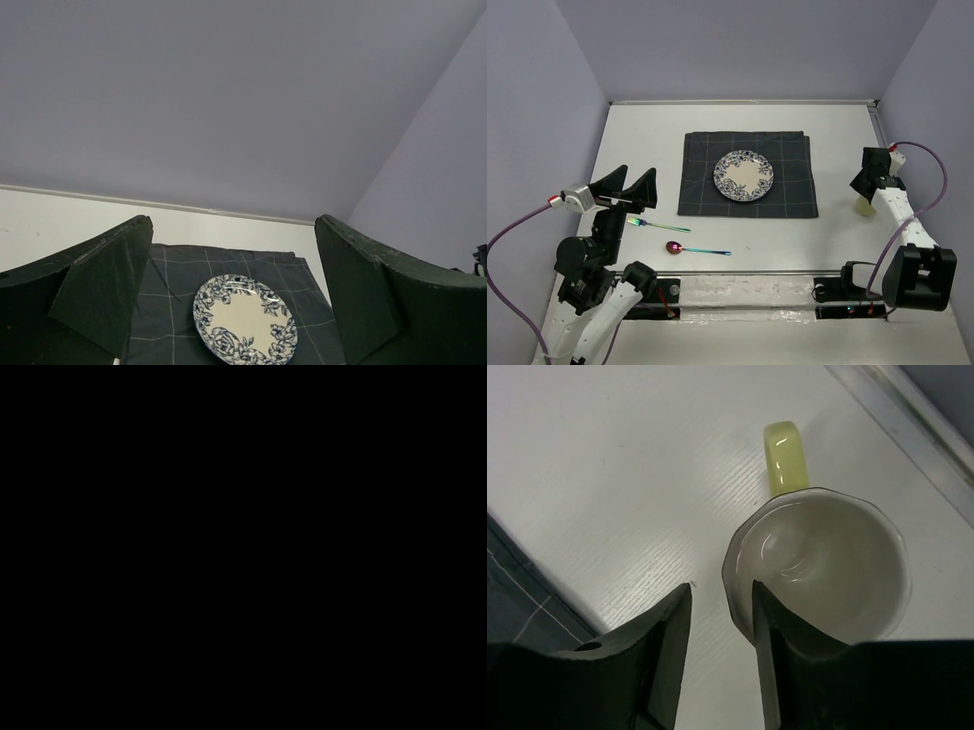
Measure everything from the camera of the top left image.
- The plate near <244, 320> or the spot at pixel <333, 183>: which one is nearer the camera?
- The plate near <244, 320>.
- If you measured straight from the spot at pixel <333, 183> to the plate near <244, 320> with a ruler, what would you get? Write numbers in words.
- Five hundred ninety-two millimetres.
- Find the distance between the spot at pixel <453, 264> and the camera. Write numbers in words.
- Eight hundred millimetres.
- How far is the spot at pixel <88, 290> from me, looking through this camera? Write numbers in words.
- Ninety-one millimetres.
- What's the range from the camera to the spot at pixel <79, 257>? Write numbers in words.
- Ninety millimetres.
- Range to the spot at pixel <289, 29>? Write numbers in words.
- Six hundred seventy-three millimetres.
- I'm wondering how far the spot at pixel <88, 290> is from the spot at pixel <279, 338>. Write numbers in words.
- Five hundred sixty-four millimetres.
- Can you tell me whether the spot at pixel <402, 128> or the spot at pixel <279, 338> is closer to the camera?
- The spot at pixel <279, 338>.
